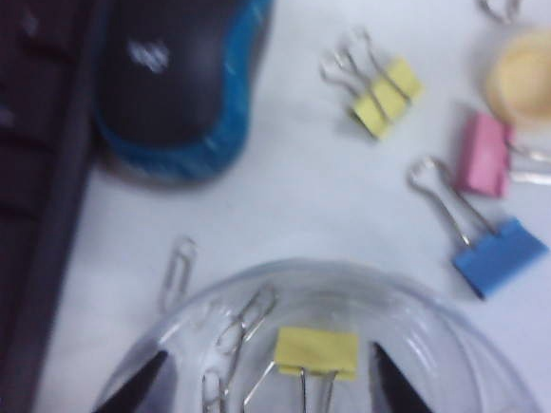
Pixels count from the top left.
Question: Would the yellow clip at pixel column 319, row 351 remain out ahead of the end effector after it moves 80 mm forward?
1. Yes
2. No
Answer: 2.

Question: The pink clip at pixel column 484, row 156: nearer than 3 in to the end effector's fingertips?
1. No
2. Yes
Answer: 1.

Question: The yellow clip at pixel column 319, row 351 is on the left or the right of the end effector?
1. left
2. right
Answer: 2.

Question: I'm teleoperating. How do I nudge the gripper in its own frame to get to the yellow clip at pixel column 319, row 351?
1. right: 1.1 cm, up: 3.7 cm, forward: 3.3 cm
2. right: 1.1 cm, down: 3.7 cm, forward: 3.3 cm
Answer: 2.

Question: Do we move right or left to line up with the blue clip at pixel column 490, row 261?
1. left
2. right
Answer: 2.

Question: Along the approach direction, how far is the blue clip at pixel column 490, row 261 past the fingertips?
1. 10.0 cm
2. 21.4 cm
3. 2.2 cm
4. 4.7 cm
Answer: 4.

